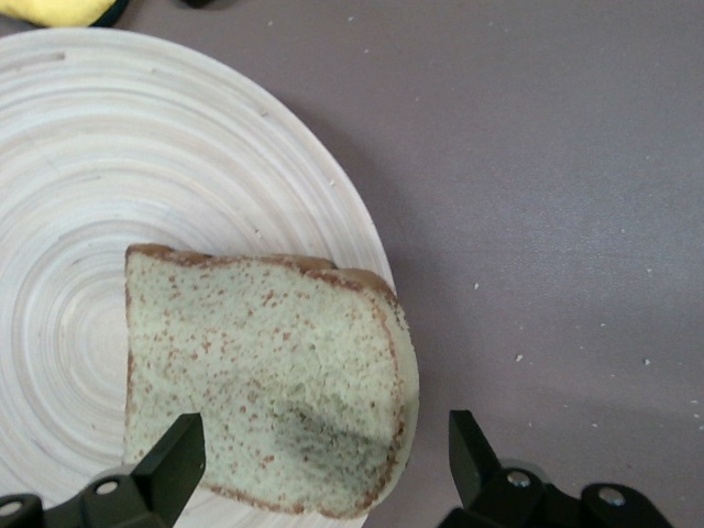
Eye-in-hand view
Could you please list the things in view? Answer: Bread, round plate, gripper fingers, crumbs, table, partly visible yellow object.
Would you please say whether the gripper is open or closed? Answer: It is open.
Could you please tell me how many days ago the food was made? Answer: Sorry, I can't tell from the photo.
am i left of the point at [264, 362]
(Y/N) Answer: N
